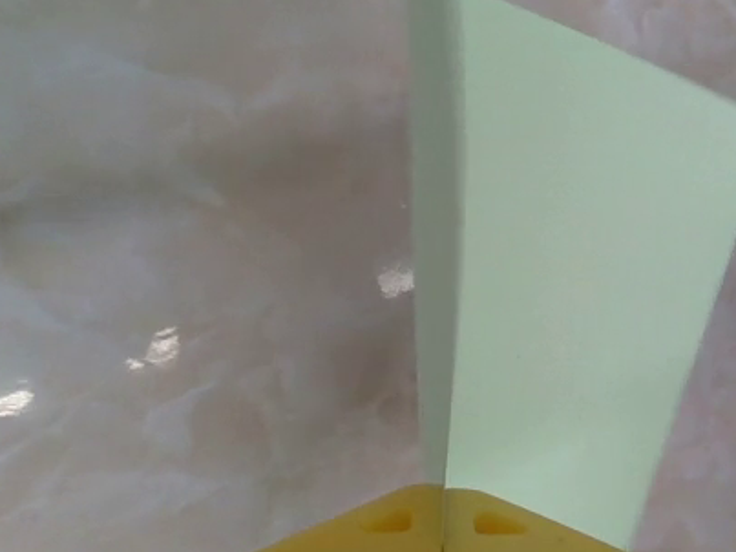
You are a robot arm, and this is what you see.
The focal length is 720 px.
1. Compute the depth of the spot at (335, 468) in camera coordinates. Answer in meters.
approx. 0.216 m
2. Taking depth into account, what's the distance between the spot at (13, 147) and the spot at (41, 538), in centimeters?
approx. 9.9 cm
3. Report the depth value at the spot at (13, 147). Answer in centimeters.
approx. 19.1 cm
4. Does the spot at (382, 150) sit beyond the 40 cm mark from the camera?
no
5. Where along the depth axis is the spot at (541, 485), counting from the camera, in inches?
approx. 4.3 in
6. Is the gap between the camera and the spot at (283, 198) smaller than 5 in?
no
